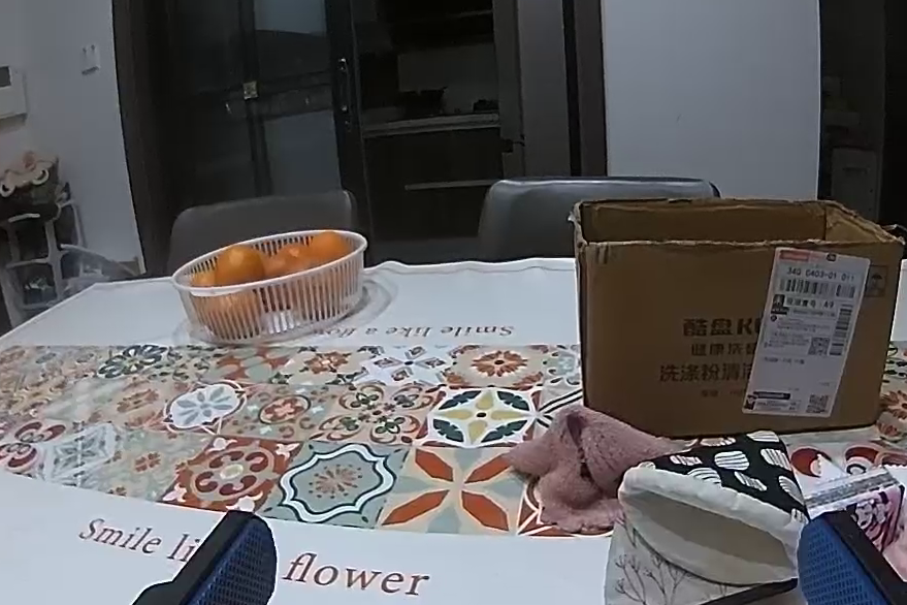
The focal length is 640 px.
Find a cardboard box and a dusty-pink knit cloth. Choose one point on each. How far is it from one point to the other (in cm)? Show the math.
Cardboard box: pixel (673, 279), depth ≈ 40.7 cm
Dusty-pink knit cloth: pixel (581, 460), depth ≈ 38.7 cm
Offset across the image ≈ 13.0 cm
Depth offset = 40.7 - 38.7 = 2.0 cm
Straight-line distance = √(offset across the image² + depth offset²) = √(13.0² + 2.0²) = 13.2 cm
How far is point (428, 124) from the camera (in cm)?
348.9
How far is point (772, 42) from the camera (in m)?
1.460
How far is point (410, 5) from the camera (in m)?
3.441
